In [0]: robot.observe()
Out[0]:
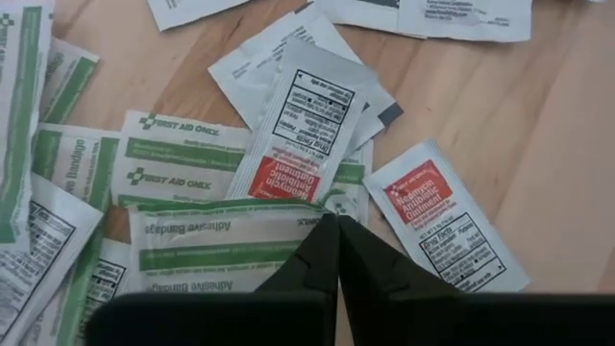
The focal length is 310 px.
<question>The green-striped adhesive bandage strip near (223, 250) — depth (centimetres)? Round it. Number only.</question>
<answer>11</answer>
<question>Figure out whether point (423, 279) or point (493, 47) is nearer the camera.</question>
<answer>point (423, 279)</answer>
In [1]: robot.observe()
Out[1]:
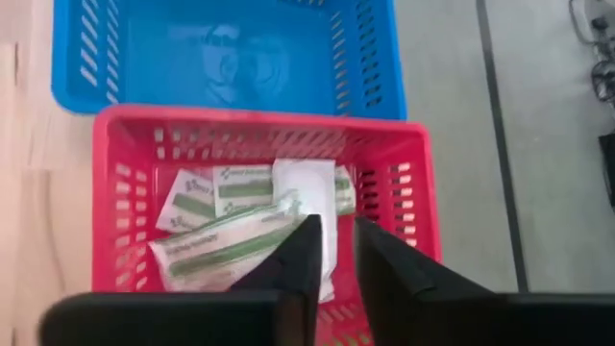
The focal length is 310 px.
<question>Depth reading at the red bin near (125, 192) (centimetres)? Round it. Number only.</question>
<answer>12</answer>
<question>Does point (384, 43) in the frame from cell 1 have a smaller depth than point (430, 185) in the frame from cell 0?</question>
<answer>no</answer>
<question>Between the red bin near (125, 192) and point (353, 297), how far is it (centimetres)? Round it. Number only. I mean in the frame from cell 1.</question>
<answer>14</answer>
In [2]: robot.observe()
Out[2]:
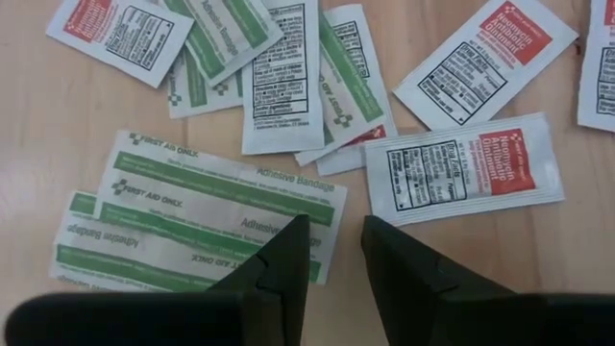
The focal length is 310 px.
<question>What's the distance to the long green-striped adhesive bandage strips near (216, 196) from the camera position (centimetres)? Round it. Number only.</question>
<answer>11</answer>
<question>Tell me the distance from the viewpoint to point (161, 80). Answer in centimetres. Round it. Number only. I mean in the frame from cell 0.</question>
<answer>11</answer>
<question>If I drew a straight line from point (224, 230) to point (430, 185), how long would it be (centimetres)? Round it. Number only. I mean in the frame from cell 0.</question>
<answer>8</answer>
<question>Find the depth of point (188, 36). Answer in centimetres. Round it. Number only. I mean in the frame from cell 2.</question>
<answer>11</answer>
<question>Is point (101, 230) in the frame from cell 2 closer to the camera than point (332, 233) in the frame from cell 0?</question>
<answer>no</answer>
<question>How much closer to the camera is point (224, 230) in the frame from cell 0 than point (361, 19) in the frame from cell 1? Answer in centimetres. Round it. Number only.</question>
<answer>8</answer>
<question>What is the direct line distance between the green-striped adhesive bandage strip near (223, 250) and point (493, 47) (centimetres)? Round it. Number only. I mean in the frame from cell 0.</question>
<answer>13</answer>
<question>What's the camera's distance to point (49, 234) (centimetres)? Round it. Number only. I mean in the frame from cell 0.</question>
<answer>11</answer>
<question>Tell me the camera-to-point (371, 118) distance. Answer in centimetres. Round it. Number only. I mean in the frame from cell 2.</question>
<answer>10</answer>
